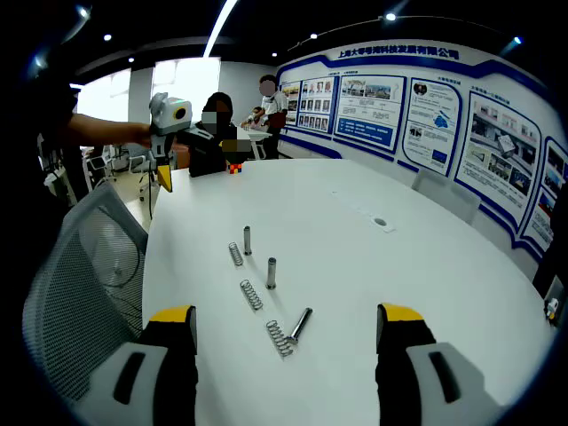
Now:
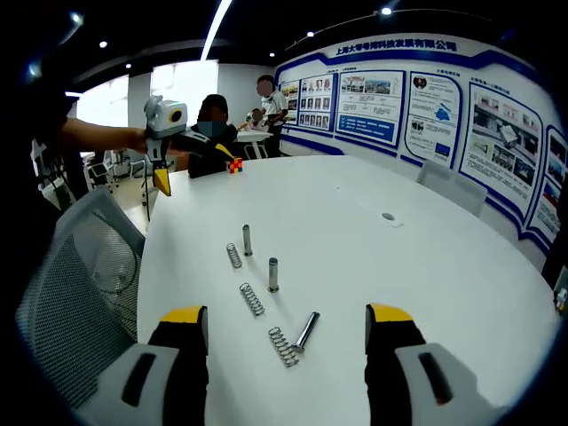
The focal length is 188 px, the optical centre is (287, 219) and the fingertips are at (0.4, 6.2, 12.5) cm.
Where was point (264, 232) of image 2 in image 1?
[262, 232]
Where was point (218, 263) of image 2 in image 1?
[219, 261]
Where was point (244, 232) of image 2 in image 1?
[245, 232]
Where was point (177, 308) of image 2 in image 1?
[167, 307]
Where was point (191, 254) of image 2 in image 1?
[193, 251]
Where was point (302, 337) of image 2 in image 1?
[296, 330]
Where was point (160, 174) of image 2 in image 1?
[162, 170]
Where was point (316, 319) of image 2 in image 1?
[309, 314]
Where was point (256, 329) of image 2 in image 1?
[255, 322]
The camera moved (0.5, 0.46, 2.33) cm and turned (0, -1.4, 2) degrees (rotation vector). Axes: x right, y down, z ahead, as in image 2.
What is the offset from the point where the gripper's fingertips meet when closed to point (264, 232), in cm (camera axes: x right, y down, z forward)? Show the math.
Same point in image 1: (262, 232)
Lens distortion: small
With the camera's turn undone = (262, 232) rotated by (0, 1.4, -2) degrees = (267, 233)
Shift in x = 267 − 264 = 3 px, too small to triangulate
Depth by eye ≈ 38.2 cm
Right of the camera = (x − centre x) × depth / focal length = (264 − 287) × 38.2 / 188 = -4.7 cm
Down from the camera = (y − centre y) × depth / focal length = (232 − 219) × 38.2 / 188 = 2.6 cm
Offset = (right, down, depth) − fingertips = (-4.7, 2.6, 38.2) − (0.4, 6.2, 12.5) = (-5.1, -3.6, 25.7) cm
Between the fingers? no
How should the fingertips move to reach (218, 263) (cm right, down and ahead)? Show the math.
Same point in image 1: (219, 261)
Lens distortion: small
With the camera's turn undone = (219, 261) rotated by (0, 1.4, -2) degrees = (226, 263)
Shift in x = 226 − 218 = 8 px, too small to triangulate
Depth by eye ≈ 29.5 cm
Right of the camera ≈ -11.5 cm
Down from the camera ≈ 7.3 cm
Offset = (right, down, depth) − fingertips = (-11.5, 7.3, 29.5) − (0.4, 6.2, 12.5) = (-11.9, 1.1, 17.0) cm
Between the fingers? no
